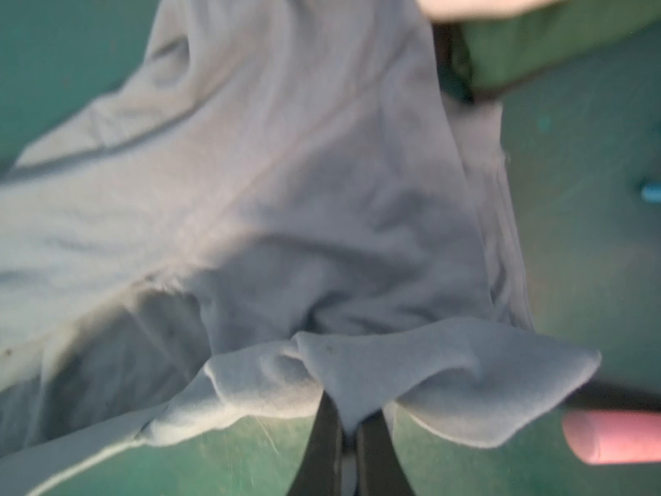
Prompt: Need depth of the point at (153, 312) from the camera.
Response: approximately 214 mm

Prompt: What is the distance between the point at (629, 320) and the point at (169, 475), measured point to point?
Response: approximately 380 mm

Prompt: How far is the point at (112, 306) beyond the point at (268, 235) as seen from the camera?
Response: approximately 33 mm

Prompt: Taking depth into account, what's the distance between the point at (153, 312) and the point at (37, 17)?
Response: approximately 195 mm

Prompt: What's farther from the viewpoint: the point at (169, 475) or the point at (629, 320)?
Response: the point at (169, 475)

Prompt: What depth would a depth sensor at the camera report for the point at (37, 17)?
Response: approximately 177 mm

